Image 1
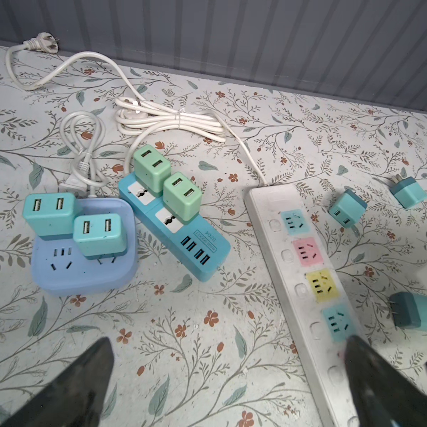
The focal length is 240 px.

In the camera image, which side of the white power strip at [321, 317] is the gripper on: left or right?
left
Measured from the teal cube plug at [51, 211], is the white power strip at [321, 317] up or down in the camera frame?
down
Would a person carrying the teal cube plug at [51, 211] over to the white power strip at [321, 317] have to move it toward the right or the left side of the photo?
right
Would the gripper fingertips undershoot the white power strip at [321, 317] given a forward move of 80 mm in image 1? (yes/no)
yes
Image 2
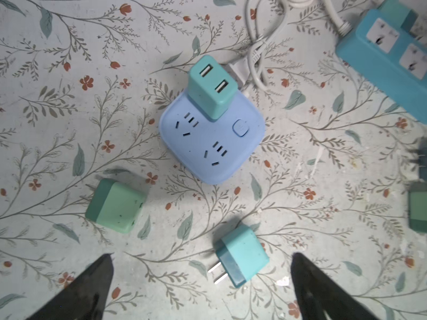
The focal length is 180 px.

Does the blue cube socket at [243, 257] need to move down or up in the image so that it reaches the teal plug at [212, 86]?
up
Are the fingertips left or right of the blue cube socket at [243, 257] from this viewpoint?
left
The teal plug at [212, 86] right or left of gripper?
right
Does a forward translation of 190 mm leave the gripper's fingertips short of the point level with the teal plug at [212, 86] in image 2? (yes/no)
no
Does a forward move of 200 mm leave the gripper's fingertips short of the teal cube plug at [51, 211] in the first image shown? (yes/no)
no
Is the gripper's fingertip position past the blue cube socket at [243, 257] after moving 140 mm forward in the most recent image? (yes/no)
yes
